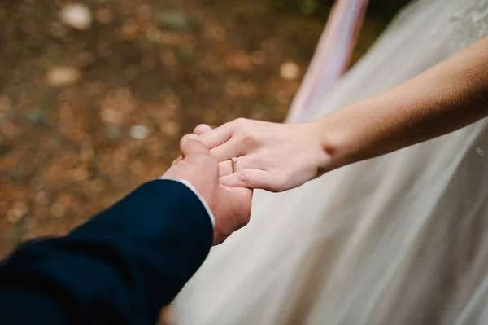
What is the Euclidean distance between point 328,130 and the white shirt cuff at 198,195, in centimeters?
24.5

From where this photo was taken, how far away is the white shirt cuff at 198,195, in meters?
0.556

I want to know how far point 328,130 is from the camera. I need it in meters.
0.731

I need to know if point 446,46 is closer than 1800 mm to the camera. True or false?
True.

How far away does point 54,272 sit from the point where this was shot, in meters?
0.461

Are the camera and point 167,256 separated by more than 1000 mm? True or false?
False.

